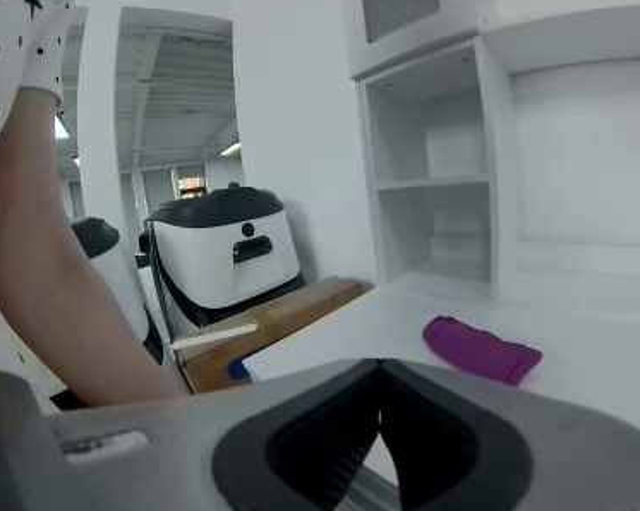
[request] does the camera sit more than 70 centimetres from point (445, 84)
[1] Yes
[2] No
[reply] 2
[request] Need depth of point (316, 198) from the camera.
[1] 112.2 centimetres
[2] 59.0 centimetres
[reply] 1
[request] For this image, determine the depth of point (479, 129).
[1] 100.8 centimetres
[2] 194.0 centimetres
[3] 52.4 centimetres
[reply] 3
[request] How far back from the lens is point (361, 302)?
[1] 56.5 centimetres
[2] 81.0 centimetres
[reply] 1
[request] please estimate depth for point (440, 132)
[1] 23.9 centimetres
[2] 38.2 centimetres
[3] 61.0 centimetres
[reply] 3
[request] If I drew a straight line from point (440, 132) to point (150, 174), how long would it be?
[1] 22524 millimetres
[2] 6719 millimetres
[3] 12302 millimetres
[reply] 2
